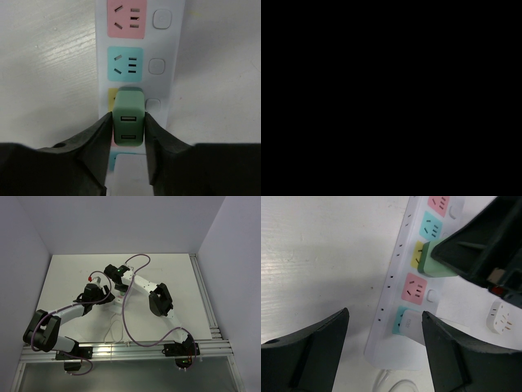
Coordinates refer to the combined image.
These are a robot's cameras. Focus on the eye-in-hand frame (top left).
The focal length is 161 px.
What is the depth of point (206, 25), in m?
0.167
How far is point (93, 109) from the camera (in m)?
0.208
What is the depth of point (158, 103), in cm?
16.9
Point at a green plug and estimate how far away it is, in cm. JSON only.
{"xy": [128, 123], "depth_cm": 13.4}
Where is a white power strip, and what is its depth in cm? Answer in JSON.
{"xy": [138, 52], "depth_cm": 14.9}
